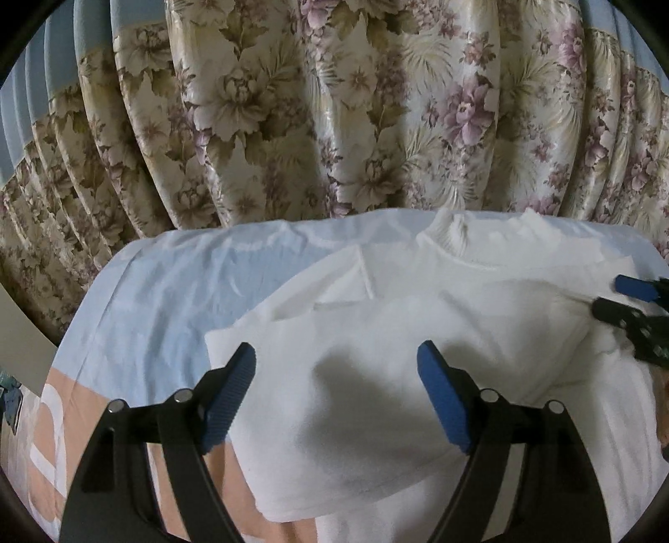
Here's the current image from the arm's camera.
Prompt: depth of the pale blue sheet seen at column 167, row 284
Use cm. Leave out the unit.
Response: 23.7

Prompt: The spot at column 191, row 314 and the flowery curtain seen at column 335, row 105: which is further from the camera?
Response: flowery curtain seen at column 335, row 105

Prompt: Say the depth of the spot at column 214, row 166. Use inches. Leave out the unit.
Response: 14.8

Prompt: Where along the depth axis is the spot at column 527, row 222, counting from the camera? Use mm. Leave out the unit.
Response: 256

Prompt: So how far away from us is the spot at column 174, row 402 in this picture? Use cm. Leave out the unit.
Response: 6.4

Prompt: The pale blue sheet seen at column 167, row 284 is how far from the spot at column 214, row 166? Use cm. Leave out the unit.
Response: 23.9

